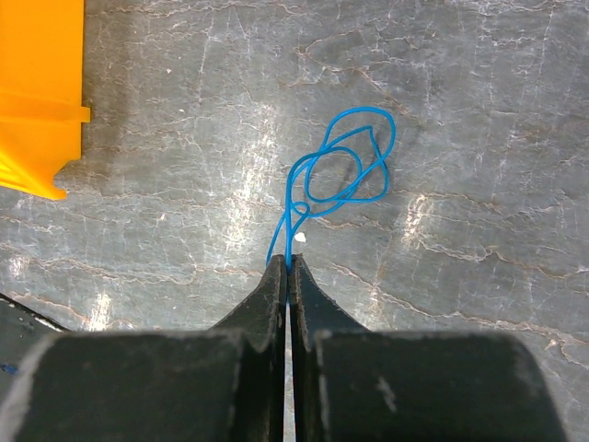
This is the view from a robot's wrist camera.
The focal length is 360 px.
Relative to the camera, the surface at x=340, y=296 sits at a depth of 9.0 inches.
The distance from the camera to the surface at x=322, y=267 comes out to 9.0 inches.
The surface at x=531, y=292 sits 7.9 inches from the camera.
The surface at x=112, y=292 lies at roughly 10.7 inches from the camera.
